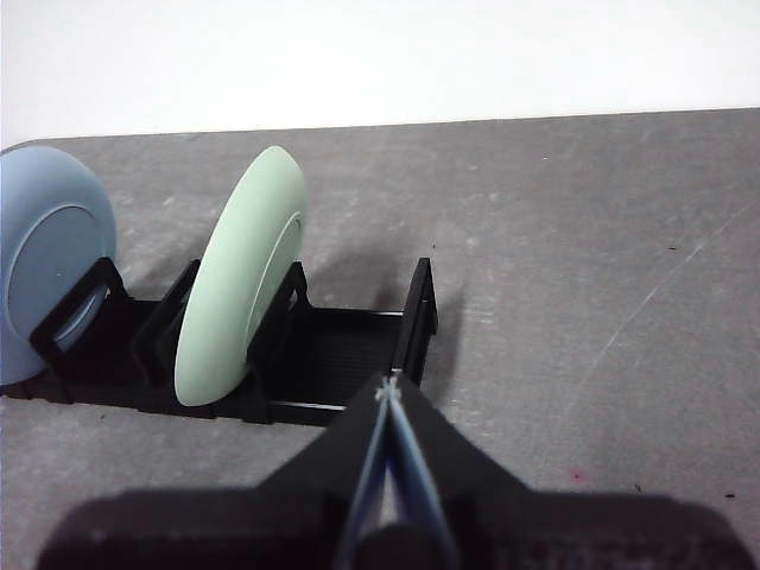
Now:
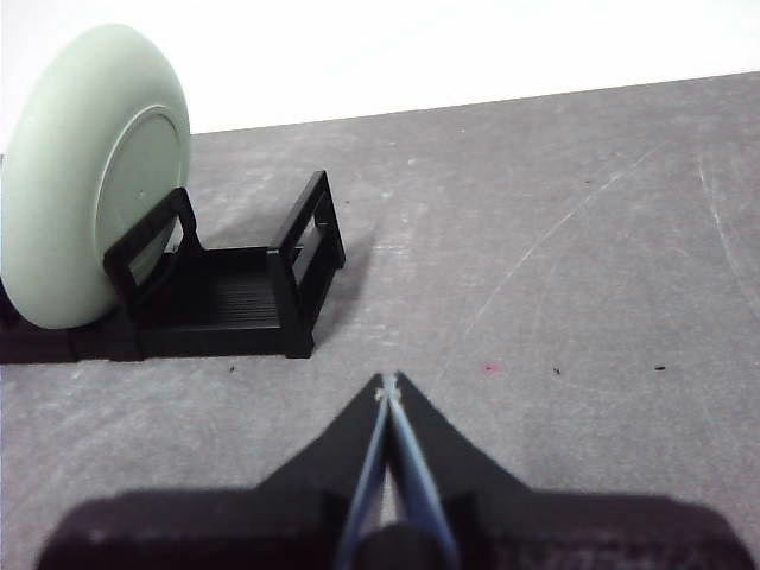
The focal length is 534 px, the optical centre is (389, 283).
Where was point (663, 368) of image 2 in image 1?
[732, 496]
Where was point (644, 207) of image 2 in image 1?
[726, 292]
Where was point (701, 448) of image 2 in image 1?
out of view
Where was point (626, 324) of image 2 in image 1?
[702, 441]
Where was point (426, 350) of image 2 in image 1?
[520, 446]
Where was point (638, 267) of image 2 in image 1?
[717, 371]
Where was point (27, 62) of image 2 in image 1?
[113, 53]
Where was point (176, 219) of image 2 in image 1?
[293, 291]
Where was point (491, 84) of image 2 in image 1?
[574, 98]
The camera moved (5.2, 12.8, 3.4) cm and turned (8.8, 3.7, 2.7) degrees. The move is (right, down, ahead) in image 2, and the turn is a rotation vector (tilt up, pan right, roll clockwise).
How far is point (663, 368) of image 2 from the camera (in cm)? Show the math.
Same point in image 1: (732, 496)
Lens distortion: small
Corrected for the turn = (732, 496) rotated by (-8.8, -3.7, -2.7) degrees = (720, 570)
Disparity in y = 570 − 368 = 202 px
Pixels from centre = 570 − 283 = 287 px
Depth = (focal length × move down − pixels from centre × move ahead) ÷ disparity = (534 × 12.8 − 287 × 3.4) ÷ 202 = (6835.2 − 975.8) ÷ 202 = 5859.4 ÷ 202 = 29.0 cm
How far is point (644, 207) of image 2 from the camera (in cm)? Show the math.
Same point in image 1: (726, 292)
Lens distortion: small
Corrected for the turn = (726, 292) rotated by (-8.8, -3.7, -2.7) degrees = (685, 358)
Disparity in y = 358 − 207 = 151 px
Pixels from centre = 358 − 283 = 75 px
Depth = (focal length × move down − pixels from centre × move ahead) ÷ disparity = (534 × 12.8 − 75 × 3.4) ÷ 151 = (6835.2 − 255) ÷ 151 = 6580.2 ÷ 151 = 43.6 cm
